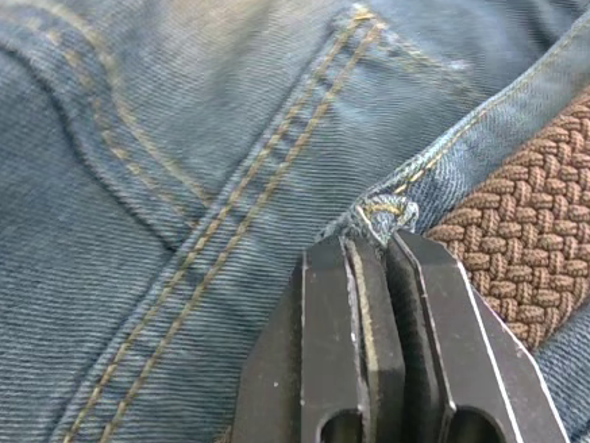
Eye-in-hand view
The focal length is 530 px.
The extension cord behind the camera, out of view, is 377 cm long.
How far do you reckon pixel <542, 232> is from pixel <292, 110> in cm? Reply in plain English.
Just about 6.2 centimeters.

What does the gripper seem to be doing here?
Gripping part of some denim clothing

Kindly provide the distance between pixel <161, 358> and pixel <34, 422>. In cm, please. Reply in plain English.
2.3 centimeters or so.

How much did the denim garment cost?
Can't tell from the photo

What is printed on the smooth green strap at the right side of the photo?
The strap at the right is brown and woven rather than smooth and green, and no print is visible on it.

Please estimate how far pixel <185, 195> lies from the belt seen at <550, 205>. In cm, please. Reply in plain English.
Somewhere around 7.2 centimeters.

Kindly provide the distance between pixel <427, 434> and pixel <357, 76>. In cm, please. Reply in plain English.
The distance is about 9.7 centimeters.

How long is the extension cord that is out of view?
The extension cord is 377 cm long.

